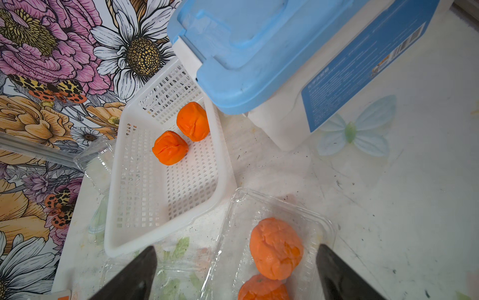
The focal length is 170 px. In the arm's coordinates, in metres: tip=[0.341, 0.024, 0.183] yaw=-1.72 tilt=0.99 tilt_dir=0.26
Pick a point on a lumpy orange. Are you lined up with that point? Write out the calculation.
Lumpy orange: pixel (277, 248)
Where the gripper would land if it went straight down: (293, 243)
Offset right in the picture ~ -0.015 m
Offset up in the picture ~ -0.005 m
Picture right, in the arm's axes = (cos(yaw), sin(yaw)) = (cos(-1.72), sin(-1.72)) = (-0.149, -0.989)
Picture up, in the arm's axes = (-sin(yaw), cos(yaw)) = (0.989, -0.149)
Move = offset right * picture right + offset up * picture up = -0.015 * (-0.149, -0.989) + (-0.005) * (0.989, -0.149) = (-0.003, 0.016) m
Target = tip + move = (0.341, 0.024) + (-0.003, 0.016) = (0.338, 0.040) m
Length of the move = sqrt((-0.003)**2 + 0.016**2) = 0.016 m
Lined up (within 0.02 m)? 0.016 < 0.02, so yes
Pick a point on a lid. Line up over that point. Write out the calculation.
Lid: pixel (251, 41)
Where the gripper would land if it went straight down: (293, 243)
Offset right in the picture ~ 0.016 m (measured in the arm's xy plane; from this camera angle, the point appears left of the landing spot)
Offset up in the picture ~ 0.150 m
Picture right, in the arm's axes = (cos(yaw), sin(yaw)) = (cos(-1.72), sin(-1.72)) = (-0.149, -0.989)
Picture up, in the arm's axes = (-sin(yaw), cos(yaw)) = (0.989, -0.149)
Move = offset right * picture right + offset up * picture up = 0.016 * (-0.149, -0.989) + 0.150 * (0.989, -0.149) = (0.146, -0.038) m
Target = tip + move = (0.341, 0.024) + (0.146, -0.038) = (0.487, -0.014) m
Length of the move = sqrt(0.146**2 + (-0.038)**2) = 0.151 m
Lined up before the move (within 0.02 m)? 0.151 >= 0.02, so no
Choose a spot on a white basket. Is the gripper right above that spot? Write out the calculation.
White basket: pixel (160, 195)
Where the gripper would land if it went straight down: (293, 243)
Offset right in the picture ~ -0.301 m
Offset up in the picture ~ 0.084 m
Picture right, in the arm's axes = (cos(yaw), sin(yaw)) = (cos(-1.72), sin(-1.72)) = (-0.149, -0.989)
Picture up, in the arm's axes = (-sin(yaw), cos(yaw)) = (0.989, -0.149)
Move = offset right * picture right + offset up * picture up = -0.301 * (-0.149, -0.989) + 0.084 * (0.989, -0.149) = (0.128, 0.285) m
Target = tip + move = (0.341, 0.024) + (0.128, 0.285) = (0.469, 0.309) m
Length of the move = sqrt(0.128**2 + 0.285**2) = 0.312 m
Lined up (within 0.02 m)? 0.312 >= 0.02, so no
